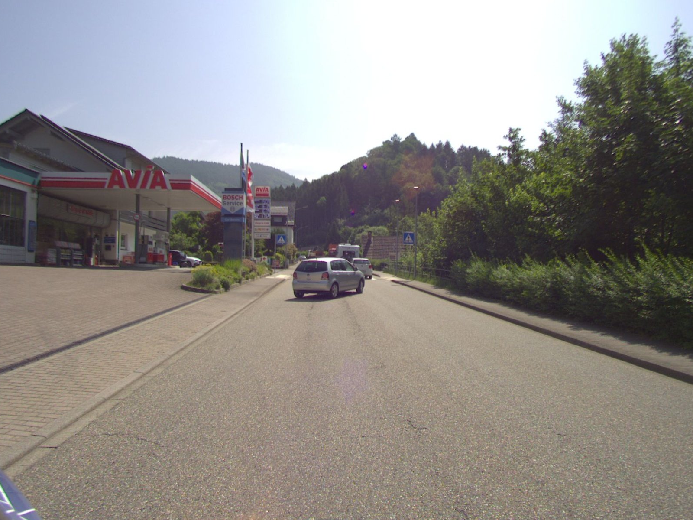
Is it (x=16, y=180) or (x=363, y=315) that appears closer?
(x=363, y=315)

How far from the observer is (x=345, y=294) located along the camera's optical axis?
50.4 ft

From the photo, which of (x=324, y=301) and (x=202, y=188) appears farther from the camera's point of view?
(x=202, y=188)

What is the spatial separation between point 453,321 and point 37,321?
8.22 metres

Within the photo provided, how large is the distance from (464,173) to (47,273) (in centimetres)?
2057

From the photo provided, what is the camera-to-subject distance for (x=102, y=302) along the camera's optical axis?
1022cm

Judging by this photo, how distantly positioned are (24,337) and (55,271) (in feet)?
34.0

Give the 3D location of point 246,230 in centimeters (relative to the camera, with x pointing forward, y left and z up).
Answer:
(2544, 595, 167)

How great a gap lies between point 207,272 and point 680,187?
47.0ft

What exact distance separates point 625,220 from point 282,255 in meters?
46.4

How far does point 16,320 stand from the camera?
727 cm

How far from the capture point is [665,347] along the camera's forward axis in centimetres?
718

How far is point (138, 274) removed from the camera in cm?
1644

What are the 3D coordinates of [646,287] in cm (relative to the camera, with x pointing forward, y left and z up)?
(869, -591, -52)

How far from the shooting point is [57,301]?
9.53 m

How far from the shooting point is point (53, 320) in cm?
762

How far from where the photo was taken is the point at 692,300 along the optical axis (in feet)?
24.7

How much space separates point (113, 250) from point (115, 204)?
3364 millimetres

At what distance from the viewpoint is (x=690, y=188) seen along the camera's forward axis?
388 inches

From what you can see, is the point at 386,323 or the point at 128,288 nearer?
the point at 386,323

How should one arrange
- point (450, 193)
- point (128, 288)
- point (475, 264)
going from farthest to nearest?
1. point (450, 193)
2. point (475, 264)
3. point (128, 288)

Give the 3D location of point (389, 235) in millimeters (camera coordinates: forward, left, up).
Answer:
(63235, -6291, 3514)

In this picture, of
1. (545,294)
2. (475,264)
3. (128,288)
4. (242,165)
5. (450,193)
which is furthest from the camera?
(450,193)
